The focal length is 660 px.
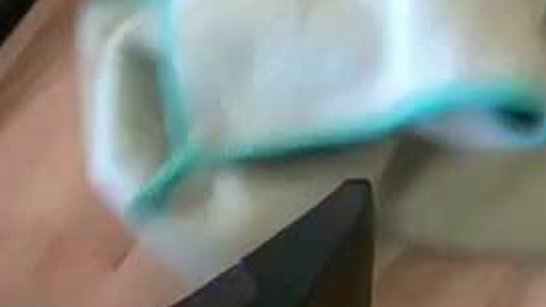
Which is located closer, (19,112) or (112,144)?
(112,144)

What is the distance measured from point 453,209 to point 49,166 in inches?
6.49

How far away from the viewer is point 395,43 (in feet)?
0.59

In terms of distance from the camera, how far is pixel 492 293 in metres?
0.25

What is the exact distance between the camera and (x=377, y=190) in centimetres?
24.1

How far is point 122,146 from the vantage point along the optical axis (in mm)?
247

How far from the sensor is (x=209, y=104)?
229 mm

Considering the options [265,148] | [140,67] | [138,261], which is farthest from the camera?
[138,261]

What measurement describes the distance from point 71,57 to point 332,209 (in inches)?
9.05

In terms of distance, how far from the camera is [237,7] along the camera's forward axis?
0.725 feet

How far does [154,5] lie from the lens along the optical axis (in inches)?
9.73

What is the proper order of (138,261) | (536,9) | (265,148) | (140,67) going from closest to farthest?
(536,9), (265,148), (140,67), (138,261)

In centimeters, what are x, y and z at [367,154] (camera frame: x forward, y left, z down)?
(23.3, -3.4, 0.0)

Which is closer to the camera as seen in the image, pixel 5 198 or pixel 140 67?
pixel 140 67

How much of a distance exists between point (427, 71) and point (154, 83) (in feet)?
0.36

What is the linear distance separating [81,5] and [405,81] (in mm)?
177

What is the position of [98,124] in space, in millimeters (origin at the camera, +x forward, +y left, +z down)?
(254, 61, -11)

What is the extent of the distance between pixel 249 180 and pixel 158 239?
4.2 cm

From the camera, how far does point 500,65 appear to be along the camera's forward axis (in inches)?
6.10

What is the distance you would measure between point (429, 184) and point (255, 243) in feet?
0.21

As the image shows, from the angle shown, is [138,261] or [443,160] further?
[138,261]

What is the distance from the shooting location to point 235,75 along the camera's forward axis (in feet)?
0.73

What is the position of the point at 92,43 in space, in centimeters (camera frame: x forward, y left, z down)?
(28.3, 7.1, -4.5)
